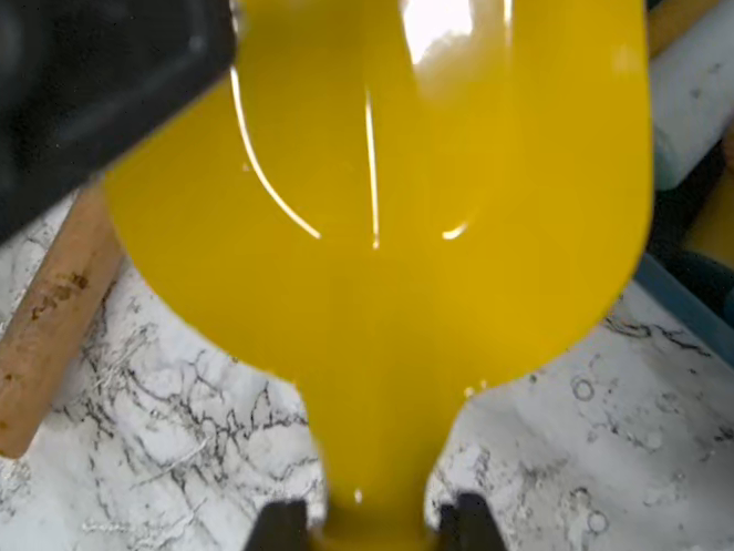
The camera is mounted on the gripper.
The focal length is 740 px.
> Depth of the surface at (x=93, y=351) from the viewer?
258 mm
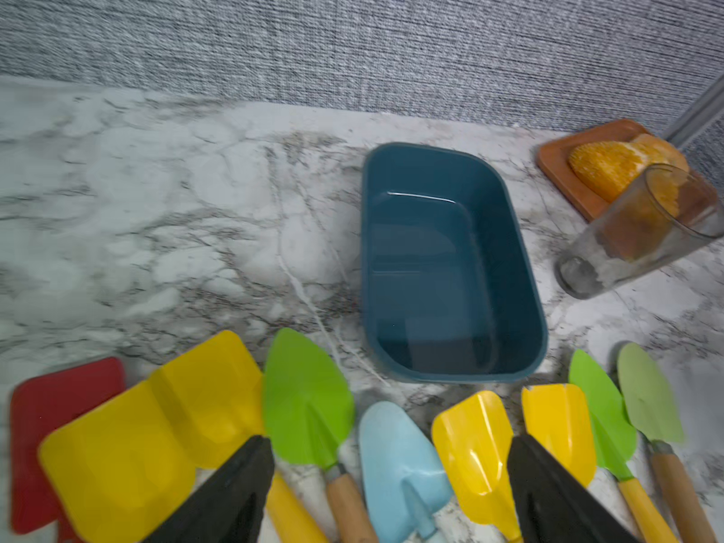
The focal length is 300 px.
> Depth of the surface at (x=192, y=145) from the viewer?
365 mm
